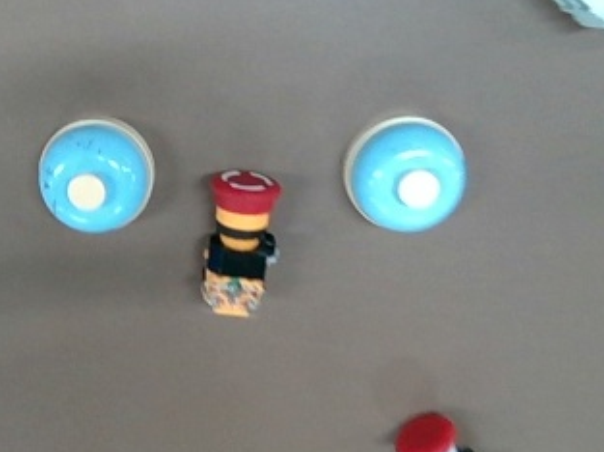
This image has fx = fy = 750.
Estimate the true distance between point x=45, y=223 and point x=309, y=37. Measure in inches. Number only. 7.2
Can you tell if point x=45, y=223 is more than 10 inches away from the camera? Yep.
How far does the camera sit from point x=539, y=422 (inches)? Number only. 19.4
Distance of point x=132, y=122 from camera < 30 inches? Yep.
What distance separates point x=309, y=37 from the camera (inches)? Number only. 16.0
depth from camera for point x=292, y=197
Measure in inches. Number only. 17.0
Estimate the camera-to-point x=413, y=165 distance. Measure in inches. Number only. 15.6
